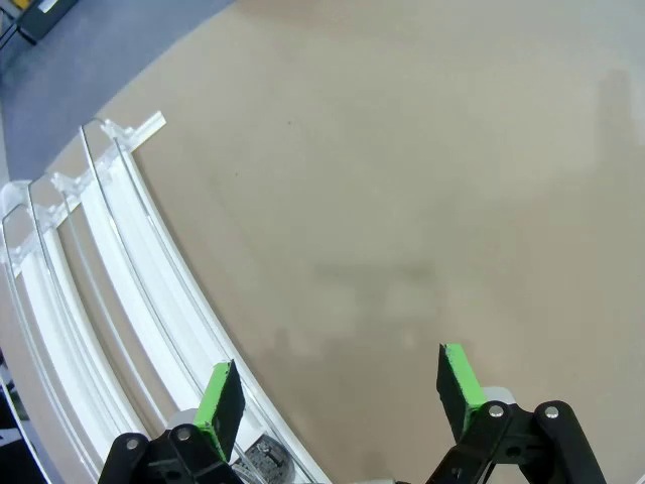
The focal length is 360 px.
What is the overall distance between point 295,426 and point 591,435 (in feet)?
0.752

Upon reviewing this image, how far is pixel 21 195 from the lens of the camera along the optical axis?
0.303 metres

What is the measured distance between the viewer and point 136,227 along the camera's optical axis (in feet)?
0.890

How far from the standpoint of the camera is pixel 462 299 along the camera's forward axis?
23.5 centimetres

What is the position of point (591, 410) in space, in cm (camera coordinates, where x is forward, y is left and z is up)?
(21.0, -19.8, -11.4)

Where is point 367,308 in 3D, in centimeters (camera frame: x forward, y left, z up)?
(24.3, -2.5, -3.2)

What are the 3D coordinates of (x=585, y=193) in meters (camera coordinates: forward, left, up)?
(0.229, -0.196, 0.052)

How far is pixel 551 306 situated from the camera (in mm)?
225

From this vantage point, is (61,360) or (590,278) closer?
(590,278)

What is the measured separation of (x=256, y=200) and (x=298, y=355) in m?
0.116

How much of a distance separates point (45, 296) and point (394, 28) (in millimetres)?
408

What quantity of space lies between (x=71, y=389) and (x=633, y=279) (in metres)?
0.494

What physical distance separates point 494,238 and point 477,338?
0.230 feet

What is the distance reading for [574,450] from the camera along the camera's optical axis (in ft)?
0.230

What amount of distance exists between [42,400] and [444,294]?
1.297 ft

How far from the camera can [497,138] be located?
9.58 inches

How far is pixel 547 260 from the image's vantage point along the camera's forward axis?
229mm

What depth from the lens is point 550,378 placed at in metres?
0.219

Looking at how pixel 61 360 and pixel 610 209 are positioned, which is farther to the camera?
pixel 61 360

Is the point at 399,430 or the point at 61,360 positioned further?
the point at 61,360

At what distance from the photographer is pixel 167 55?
294mm
